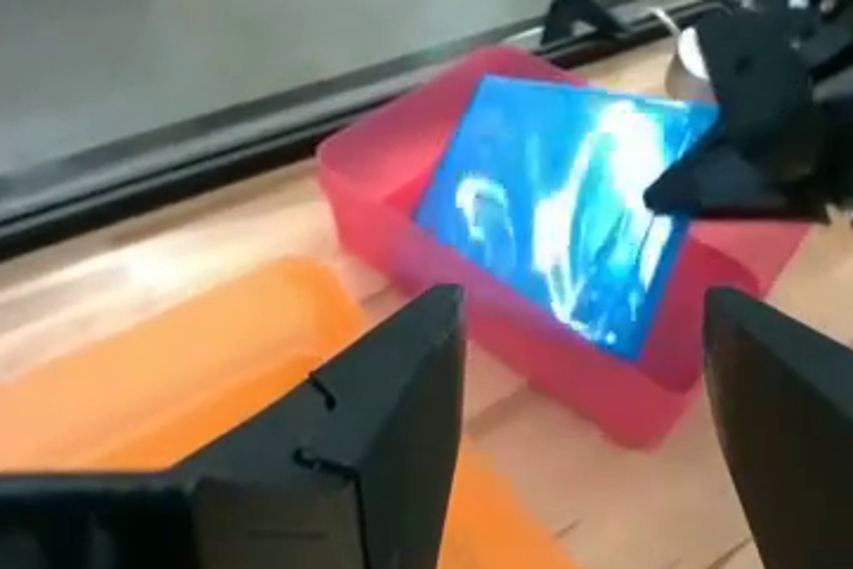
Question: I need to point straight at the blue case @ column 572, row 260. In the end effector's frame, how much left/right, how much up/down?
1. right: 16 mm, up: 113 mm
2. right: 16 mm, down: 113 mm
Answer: 2

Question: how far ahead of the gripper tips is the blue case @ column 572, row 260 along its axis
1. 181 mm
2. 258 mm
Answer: 2

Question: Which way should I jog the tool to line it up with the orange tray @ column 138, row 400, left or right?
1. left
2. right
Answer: 1

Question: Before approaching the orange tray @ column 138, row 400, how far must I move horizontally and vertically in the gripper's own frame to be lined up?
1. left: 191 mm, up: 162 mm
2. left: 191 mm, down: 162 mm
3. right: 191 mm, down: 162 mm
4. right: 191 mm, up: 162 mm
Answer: 2

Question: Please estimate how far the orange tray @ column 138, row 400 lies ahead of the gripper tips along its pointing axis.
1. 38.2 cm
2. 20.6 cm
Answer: 2

